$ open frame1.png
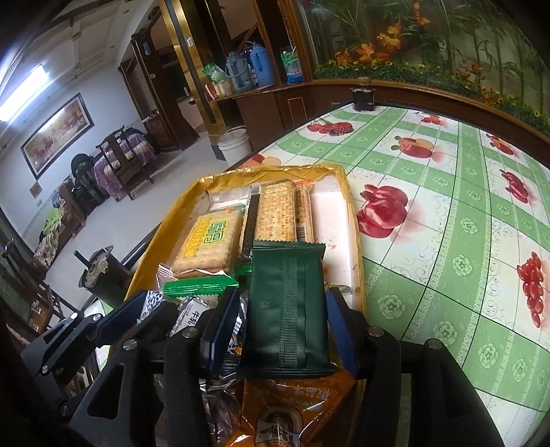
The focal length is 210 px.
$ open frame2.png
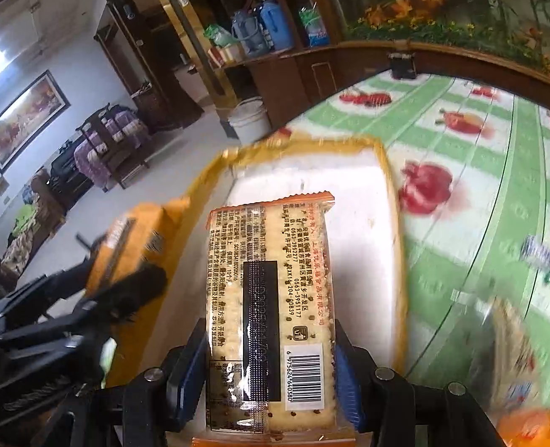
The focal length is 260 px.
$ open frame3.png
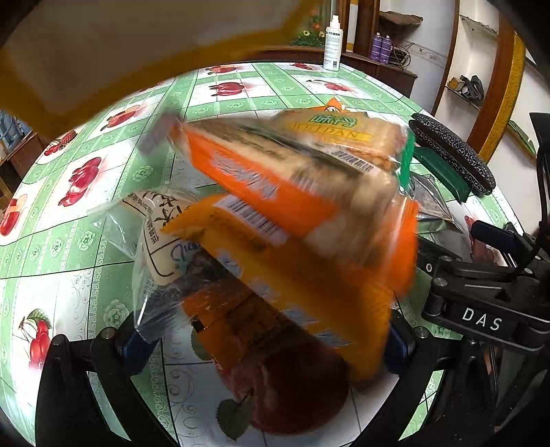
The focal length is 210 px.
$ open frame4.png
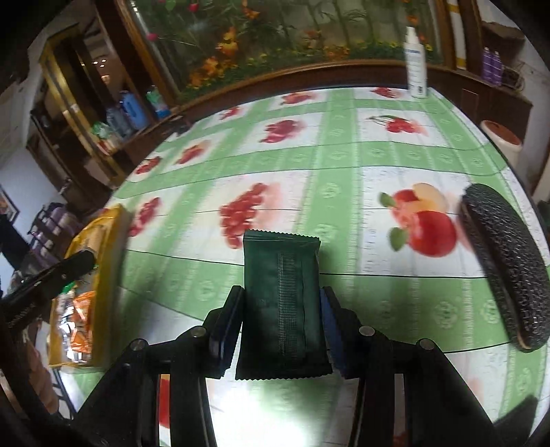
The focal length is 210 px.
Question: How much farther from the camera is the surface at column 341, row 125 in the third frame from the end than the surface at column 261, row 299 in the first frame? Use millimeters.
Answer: 235 millimeters

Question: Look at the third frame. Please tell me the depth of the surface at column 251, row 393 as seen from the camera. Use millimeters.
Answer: 80 millimeters

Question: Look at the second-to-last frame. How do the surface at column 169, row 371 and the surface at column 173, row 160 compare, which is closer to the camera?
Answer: The surface at column 169, row 371

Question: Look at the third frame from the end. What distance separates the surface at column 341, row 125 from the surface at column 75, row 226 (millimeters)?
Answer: 3538 millimeters

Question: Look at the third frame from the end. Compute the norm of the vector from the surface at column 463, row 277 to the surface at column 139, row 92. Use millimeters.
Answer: 4624 millimeters

